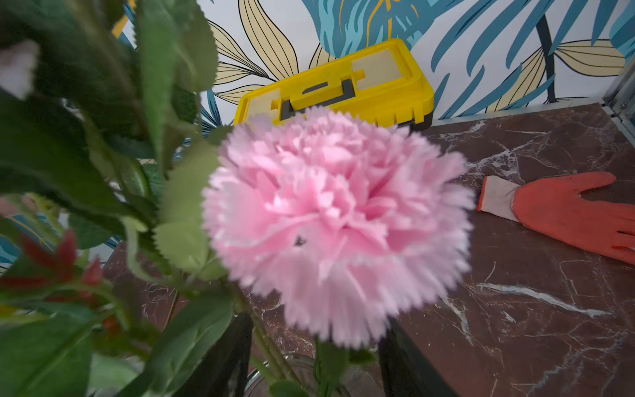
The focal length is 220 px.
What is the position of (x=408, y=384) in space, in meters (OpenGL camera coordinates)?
(0.028, -0.052, -0.065)

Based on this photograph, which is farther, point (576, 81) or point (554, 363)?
point (576, 81)

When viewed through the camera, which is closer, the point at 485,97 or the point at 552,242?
the point at 552,242

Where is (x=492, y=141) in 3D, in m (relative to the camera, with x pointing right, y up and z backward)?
(0.354, 0.098, -0.437)

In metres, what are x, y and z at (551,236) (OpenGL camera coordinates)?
(0.343, -0.054, -0.319)

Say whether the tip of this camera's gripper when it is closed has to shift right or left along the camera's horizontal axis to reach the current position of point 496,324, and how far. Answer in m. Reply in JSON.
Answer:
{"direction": "right", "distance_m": 0.241}

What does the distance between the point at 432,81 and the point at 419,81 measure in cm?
18.3

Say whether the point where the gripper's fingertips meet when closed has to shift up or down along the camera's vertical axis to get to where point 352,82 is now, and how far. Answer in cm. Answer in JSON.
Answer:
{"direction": "up", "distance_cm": 23.3}

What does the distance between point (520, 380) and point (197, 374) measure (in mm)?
371

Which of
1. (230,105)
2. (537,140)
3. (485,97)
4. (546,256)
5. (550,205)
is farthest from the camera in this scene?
(230,105)

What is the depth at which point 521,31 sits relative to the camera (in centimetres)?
38.8

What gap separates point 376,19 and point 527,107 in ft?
1.202

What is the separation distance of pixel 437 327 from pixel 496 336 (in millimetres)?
67

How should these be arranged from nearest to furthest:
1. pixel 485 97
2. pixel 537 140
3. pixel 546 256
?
pixel 546 256
pixel 537 140
pixel 485 97

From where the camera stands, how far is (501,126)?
449 millimetres

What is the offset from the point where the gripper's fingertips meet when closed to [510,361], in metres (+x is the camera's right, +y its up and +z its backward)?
(0.240, -0.137, -0.175)

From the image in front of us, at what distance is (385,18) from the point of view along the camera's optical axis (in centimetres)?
40.5

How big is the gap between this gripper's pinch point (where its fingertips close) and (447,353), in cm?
30.1

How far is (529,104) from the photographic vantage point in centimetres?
47.2

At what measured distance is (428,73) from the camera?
18.18 inches

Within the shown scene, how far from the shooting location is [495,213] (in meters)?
0.362

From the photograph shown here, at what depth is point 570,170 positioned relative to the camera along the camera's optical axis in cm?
36.5

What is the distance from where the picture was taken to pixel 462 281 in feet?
1.080

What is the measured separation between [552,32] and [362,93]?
351 mm

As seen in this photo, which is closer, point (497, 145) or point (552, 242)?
point (552, 242)

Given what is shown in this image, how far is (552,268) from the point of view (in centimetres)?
30.4

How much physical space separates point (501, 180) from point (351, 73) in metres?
0.311
